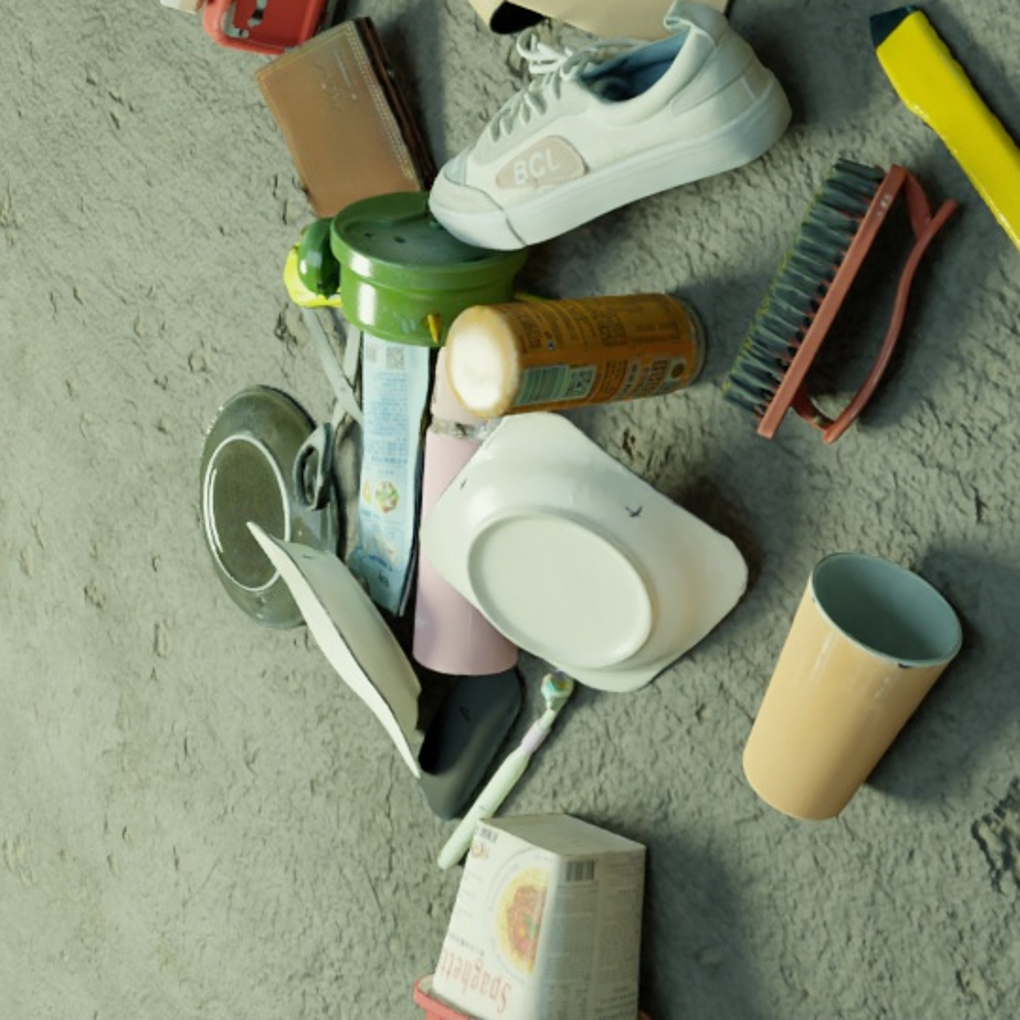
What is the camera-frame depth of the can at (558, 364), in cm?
91.9
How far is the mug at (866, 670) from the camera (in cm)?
86.0
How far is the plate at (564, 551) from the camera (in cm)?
95.5
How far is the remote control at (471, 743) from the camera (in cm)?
110.7
